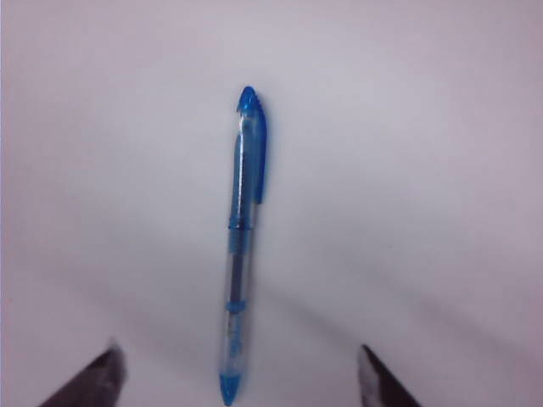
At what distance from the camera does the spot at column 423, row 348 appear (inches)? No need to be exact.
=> It's 7 in away.
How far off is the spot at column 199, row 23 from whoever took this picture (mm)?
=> 201 mm.
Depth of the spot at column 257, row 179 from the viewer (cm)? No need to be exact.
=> That's 19 cm.
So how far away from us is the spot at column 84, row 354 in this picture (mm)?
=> 211 mm, roughly.
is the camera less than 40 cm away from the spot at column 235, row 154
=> Yep.
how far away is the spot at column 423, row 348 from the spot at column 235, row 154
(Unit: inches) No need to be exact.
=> I'd say 5 in.
